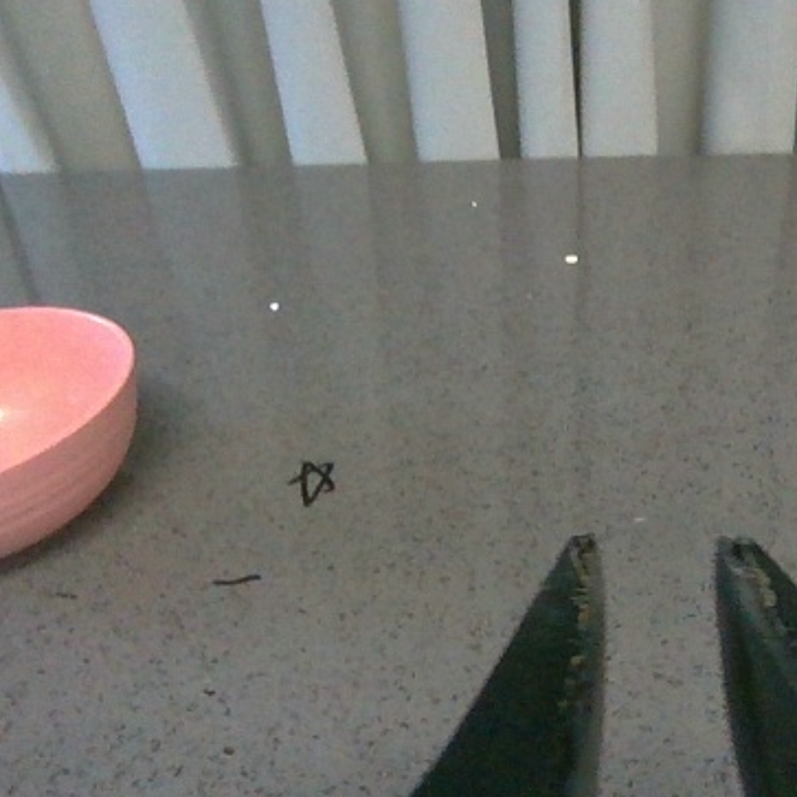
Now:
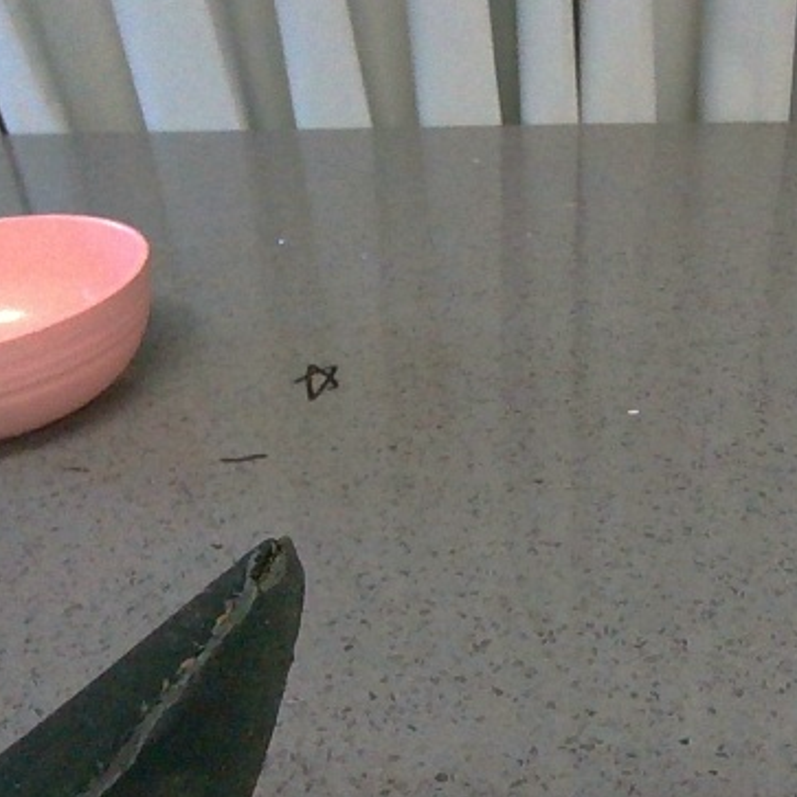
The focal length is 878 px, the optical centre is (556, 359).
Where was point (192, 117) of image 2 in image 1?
[183, 152]
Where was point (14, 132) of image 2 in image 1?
[2, 172]
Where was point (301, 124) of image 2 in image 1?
[296, 159]
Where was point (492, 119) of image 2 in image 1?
[491, 153]
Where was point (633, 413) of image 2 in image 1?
[639, 521]
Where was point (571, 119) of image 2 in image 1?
[571, 152]
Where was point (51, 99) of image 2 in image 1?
[38, 135]
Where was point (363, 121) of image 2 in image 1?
[358, 156]
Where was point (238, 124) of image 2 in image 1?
[230, 159]
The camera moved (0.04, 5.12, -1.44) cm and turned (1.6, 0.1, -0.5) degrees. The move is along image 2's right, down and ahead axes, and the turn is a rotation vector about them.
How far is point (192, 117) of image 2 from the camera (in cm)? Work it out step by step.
Match in image 1: (183, 152)
Lens distortion: small
Without the rotation = (183, 152) rotated by (-1.6, -0.1, 0.5) degrees = (185, 174)
Shift in y = 174 - 117 = 57 px
Pixels from centre = 174 - 359 = -185 px
Depth = (focal length · move down - pixels from centre · move ahead) / shift = (878 · 5.12 - (-185) · (-1.44)) / 57 = (4495.36 - 266.4) / 57 = 4228.96 / 57 = 74.2 cm
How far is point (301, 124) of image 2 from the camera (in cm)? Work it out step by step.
Match in image 1: (296, 159)
Lens distortion: small
Without the rotation = (296, 159) rotated by (-1.6, -0.1, 0.5) degrees = (298, 182)
Shift in y = 182 - 124 = 58 px
Pixels from centre = 182 - 359 = -177 px
Depth = (focal length · move down - pixels from centre · move ahead) / shift = (878 · 5.12 - (-177) · (-1.44)) / 58 = (4495.36 - 254.88) / 58 = 4240.48 / 58 = 73.1 cm
